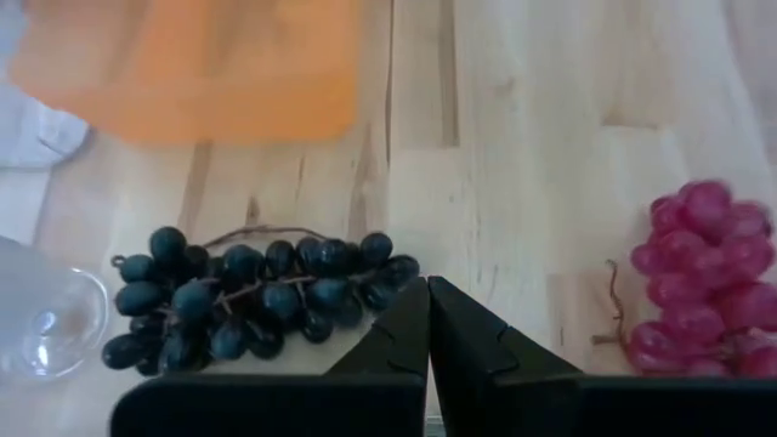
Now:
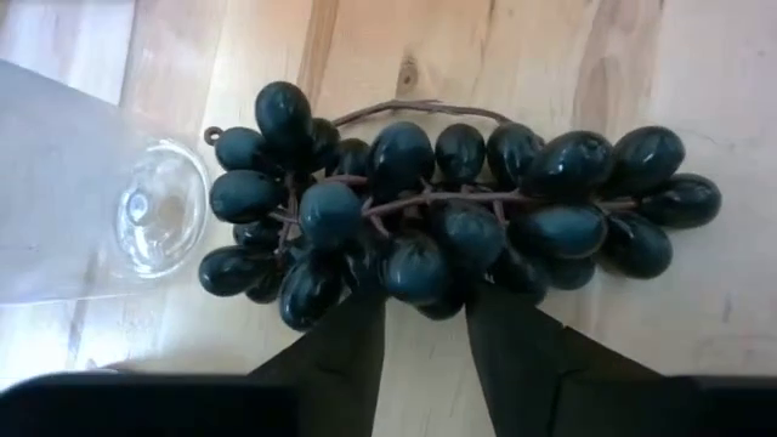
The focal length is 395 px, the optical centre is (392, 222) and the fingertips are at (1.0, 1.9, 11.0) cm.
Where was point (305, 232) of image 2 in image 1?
[179, 318]
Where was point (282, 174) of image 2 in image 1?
[167, 282]
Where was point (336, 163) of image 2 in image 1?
[206, 271]
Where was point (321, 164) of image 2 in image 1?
[196, 273]
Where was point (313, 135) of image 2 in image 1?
[189, 256]
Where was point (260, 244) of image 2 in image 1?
[149, 331]
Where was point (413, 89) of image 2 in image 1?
[256, 219]
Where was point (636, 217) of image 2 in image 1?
[379, 280]
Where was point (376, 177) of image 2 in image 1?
[223, 278]
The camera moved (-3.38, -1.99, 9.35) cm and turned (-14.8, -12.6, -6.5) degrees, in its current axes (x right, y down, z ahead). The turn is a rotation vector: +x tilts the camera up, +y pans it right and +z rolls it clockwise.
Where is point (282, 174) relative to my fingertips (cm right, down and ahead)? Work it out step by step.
In image 1: (167, 282)
Lens distortion: small
Without the rotation = (167, 282) rotated by (14.8, 12.6, 6.5) degrees = (271, 159)
Disparity in y = 159 - 174 = -15 px
Pixels from centre = 159 - 222 = -63 px
Depth = (focal length × move down - pixels from centre × move ahead) / disparity = (395 × (-1.99) - (-63) × 9.35) / (-15) = (-786.05 - (-589.05)) / (-15) = -197 / (-15) = 13.1 cm
Right of the camera = (x - centre x) × depth / focal length = (282 - 392) × 13.1 / 395 = -3.6 cm
Down from the camera = (y - centre y) × depth / focal length = (174 - 222) × 13.1 / 395 = -1.6 cm
From the fingertips = (right, down, depth) - fingertips = (-3.6, -1.6, 13.1) - (1.0, 1.9, 11.0) = (-4.6, -3.5, 2.1) cm
Would the fingertips close on that exact spot? no
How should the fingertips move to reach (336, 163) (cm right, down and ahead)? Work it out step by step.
In image 1: (206, 271)
Lens distortion: small, but there's too little parallax to triangulate reliably
Depth by eye ≈ 12.9 cm
Right of the camera = (x - centre x) × depth / focal length = (336 - 392) × 12.9 / 395 = -1.8 cm
Down from the camera = (y - centre y) × depth / focal length = (163 - 222) × 12.9 / 395 = -1.9 cm
From the fingertips = (right, down, depth) - fingertips = (-1.8, -1.9, 12.9) - (1.0, 1.9, 11.0) = (-2.8, -3.8, 1.9) cm
Would the fingertips close on that exact spot? no
